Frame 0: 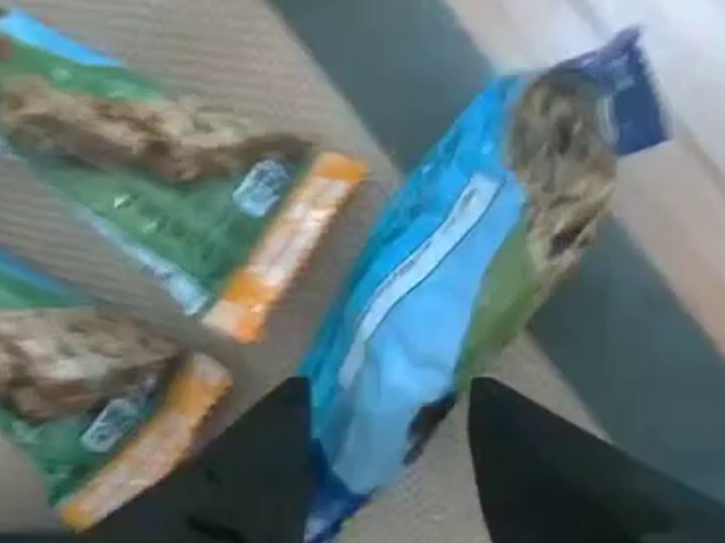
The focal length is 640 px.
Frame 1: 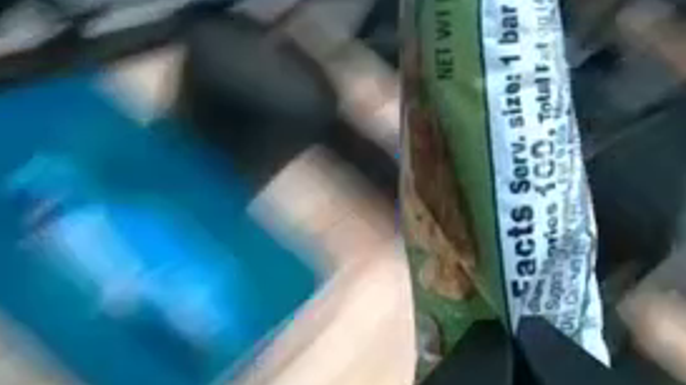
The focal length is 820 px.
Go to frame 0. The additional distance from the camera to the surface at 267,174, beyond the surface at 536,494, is 4.1 cm.
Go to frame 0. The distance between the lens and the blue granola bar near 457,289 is 9.2 cm.
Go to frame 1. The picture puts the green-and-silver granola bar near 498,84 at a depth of 10.5 cm.
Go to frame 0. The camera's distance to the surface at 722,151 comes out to 12.1 cm.
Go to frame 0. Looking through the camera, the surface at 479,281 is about 9.2 cm away.
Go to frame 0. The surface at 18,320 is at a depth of 12.3 cm.
